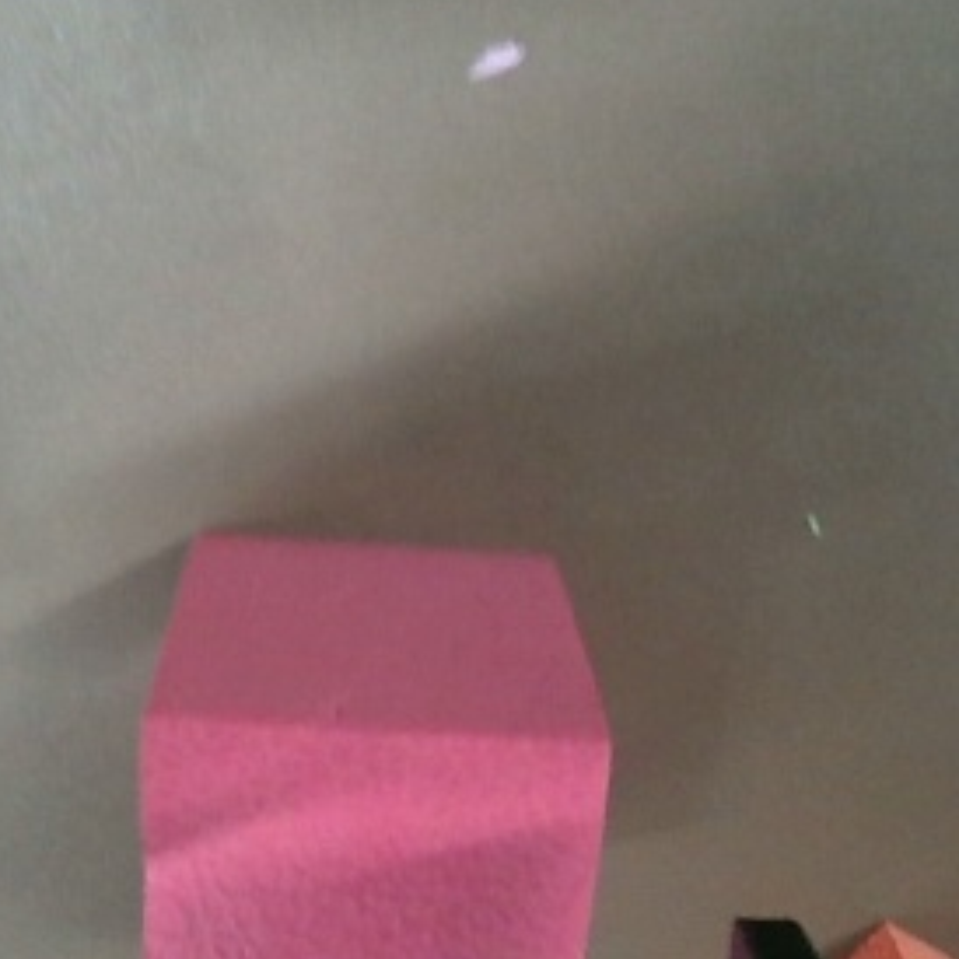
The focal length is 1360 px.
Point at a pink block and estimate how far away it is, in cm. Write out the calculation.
Location: (372, 729)
Edges: (145, 809), (600, 834)
Size in the image = √((600 - 145)² + (834 - 809)²) = 456 px
Physical size ≈ 5.8 cm
Depth = focal length · physical size / size in the image = 1360 · 5.8 / 456 = 17.3 cm
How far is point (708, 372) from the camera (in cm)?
21.6
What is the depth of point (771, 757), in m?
0.24
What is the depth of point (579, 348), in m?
0.21
